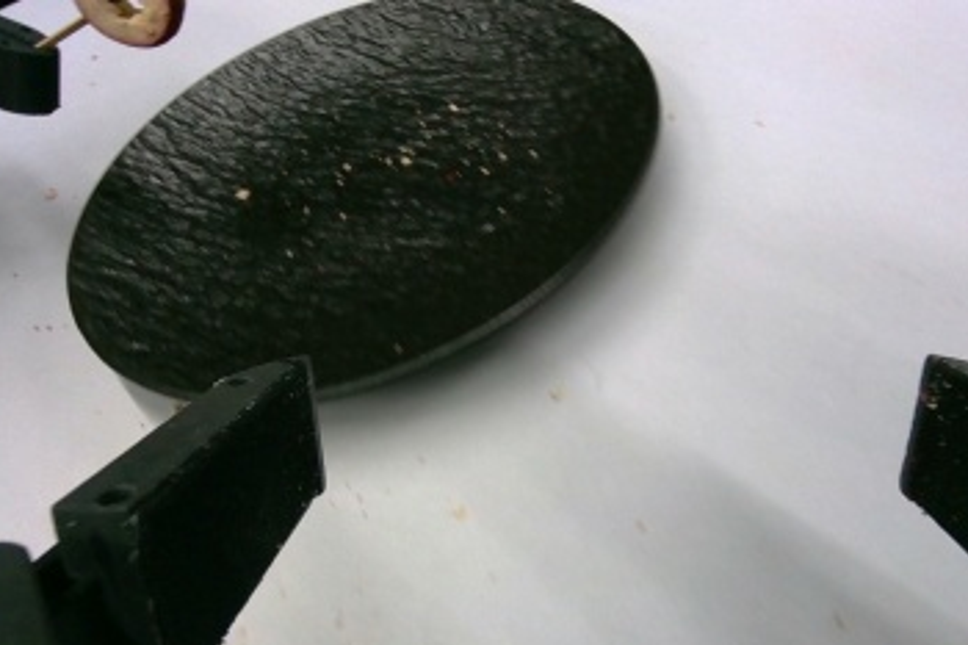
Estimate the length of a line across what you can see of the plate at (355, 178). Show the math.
Actual size ≈ 19.9 cm
Edge pixels: (84, 333), (641, 55)
Apparent size = √((641 - 84)² + (333 - 55)²) = 623 px
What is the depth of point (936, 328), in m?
0.155
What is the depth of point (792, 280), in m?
0.172
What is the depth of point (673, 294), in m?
0.177
